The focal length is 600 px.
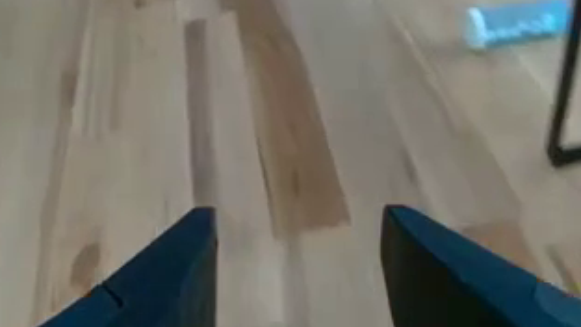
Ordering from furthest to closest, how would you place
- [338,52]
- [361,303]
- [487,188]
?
1. [338,52]
2. [487,188]
3. [361,303]

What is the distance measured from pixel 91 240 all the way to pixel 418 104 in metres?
0.219

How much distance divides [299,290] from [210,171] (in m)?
0.103

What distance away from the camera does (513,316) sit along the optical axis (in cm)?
6.8

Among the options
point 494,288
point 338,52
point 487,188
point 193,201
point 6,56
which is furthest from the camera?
point 6,56

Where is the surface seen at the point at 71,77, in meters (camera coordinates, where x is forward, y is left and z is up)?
(0.467, 0.175, 0.069)

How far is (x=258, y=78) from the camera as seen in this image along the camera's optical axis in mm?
429

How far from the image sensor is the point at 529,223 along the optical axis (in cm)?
32.0

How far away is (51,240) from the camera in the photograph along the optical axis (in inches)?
14.20

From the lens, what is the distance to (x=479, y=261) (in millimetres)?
84

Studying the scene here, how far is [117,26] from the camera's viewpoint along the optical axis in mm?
503

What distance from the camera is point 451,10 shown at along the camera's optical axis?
17.52 inches

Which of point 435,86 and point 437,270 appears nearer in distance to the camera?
point 437,270

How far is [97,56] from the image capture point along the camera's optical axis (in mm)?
481

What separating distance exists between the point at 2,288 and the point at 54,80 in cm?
18.8

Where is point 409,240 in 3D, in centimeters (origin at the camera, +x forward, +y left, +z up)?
(9.2, -1.7, -1.1)

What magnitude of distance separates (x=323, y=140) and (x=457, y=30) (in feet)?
0.444

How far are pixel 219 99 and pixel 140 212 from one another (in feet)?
0.339

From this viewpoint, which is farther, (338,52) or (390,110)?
(338,52)

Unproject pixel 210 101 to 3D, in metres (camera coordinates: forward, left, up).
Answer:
(0.422, 0.057, 0.044)

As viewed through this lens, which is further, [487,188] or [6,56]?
[6,56]

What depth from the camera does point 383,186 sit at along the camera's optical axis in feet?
1.148

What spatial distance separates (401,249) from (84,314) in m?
0.050
